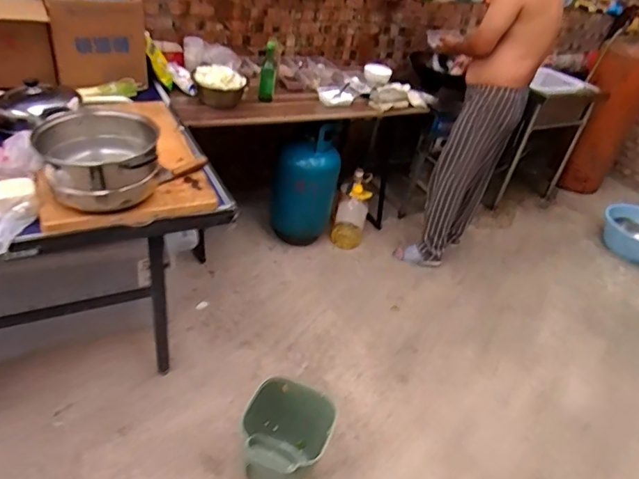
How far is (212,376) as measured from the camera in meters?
1.67

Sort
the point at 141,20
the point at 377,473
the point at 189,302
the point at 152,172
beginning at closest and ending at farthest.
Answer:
the point at 152,172, the point at 377,473, the point at 141,20, the point at 189,302

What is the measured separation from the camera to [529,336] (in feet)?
6.70

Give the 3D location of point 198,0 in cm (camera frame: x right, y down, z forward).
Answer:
(-48.2, -95.7, 188.5)

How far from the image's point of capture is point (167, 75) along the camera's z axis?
5.886 ft

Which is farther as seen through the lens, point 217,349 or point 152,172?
point 217,349

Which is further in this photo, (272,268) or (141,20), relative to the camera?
(272,268)

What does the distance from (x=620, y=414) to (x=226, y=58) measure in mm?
2072

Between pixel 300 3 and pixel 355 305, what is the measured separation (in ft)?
4.41

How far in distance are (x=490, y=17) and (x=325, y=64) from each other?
779mm

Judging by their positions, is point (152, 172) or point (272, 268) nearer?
point (152, 172)

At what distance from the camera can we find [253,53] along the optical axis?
2120 millimetres

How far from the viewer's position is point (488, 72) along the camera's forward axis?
191.3 centimetres

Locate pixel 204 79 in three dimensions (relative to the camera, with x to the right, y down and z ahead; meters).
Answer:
(-0.413, -0.577, 1.694)

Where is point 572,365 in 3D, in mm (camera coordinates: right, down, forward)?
(1038, 519, 1957)

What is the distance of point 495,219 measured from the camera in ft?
8.90

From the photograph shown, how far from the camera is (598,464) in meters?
1.59

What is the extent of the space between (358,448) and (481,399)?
1.718ft

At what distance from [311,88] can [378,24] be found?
1.871 ft

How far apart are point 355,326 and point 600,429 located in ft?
3.13

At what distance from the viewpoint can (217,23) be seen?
6.383ft

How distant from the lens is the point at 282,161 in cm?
207.8

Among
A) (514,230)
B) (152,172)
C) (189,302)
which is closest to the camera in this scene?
(152,172)
